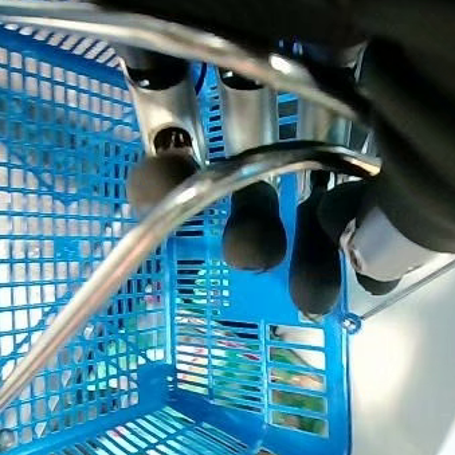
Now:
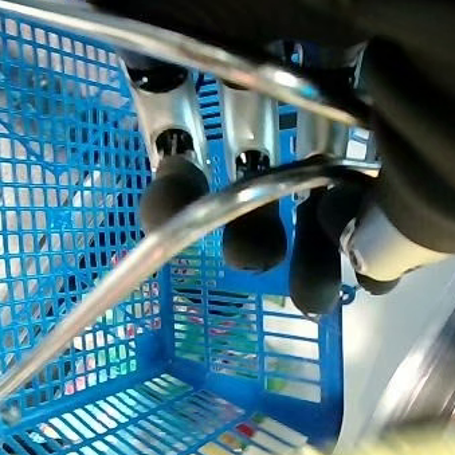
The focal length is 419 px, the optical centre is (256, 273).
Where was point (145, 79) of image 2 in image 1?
on the gripper
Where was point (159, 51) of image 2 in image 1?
on the gripper
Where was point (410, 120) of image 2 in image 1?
on the gripper
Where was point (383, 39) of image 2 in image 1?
on the gripper
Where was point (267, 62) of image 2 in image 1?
on the gripper
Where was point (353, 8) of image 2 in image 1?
on the gripper
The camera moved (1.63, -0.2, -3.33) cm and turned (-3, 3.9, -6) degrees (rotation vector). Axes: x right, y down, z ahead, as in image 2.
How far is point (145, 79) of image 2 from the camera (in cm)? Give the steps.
Same point in image 1: it moves with the camera, so can't triangulate
Depth by eye ≈ 12.0 cm
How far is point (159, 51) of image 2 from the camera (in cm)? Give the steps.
Same point in image 1: it moves with the camera, so can't triangulate
Depth by eye ≈ 8.1 cm
